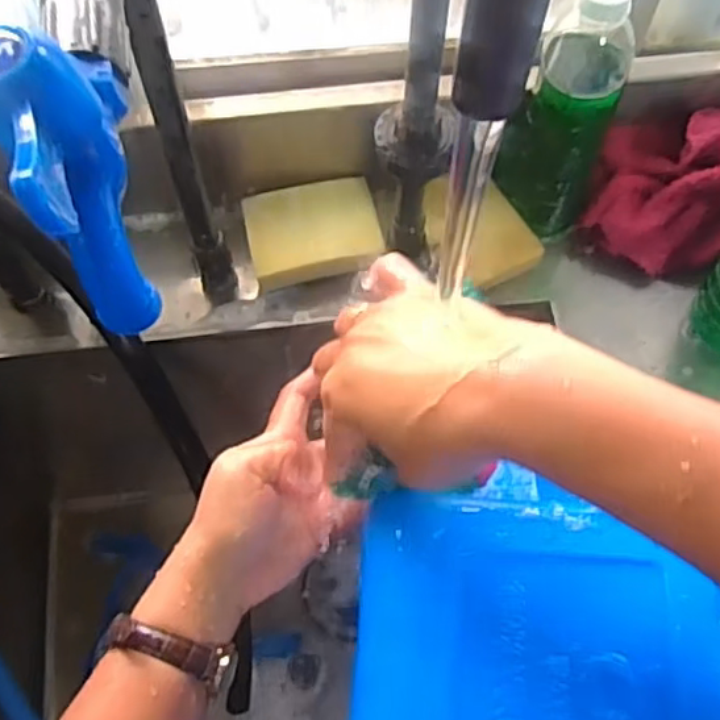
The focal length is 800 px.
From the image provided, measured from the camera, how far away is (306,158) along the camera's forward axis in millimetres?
656

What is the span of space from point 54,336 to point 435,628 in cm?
43.3

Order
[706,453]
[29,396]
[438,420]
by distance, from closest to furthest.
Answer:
1. [706,453]
2. [438,420]
3. [29,396]

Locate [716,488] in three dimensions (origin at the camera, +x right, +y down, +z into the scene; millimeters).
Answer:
(119, 43, 263)

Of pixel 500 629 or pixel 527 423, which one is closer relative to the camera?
pixel 527 423

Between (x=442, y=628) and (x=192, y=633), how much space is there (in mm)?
121

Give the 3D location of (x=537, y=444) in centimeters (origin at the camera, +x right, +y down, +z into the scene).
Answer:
(6.4, 3.1, 28.7)

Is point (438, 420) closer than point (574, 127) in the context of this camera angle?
Yes

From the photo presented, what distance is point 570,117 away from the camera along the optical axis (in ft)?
1.785

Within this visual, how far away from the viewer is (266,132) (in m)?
0.649

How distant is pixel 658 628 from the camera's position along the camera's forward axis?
0.349m

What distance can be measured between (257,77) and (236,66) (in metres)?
0.020

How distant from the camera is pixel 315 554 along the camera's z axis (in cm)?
42.4

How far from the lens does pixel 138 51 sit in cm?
43.6

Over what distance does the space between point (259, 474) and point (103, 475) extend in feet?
2.084

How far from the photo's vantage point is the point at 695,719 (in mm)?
331

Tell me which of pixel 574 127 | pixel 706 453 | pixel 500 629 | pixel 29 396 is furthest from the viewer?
pixel 29 396

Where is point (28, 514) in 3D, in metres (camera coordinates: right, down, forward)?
(-0.365, 0.170, 0.867)

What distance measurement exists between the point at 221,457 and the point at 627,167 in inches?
16.53

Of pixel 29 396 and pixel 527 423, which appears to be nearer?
pixel 527 423

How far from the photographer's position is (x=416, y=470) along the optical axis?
0.338 metres

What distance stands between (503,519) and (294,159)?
1.251 ft

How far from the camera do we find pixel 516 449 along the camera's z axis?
0.291 meters
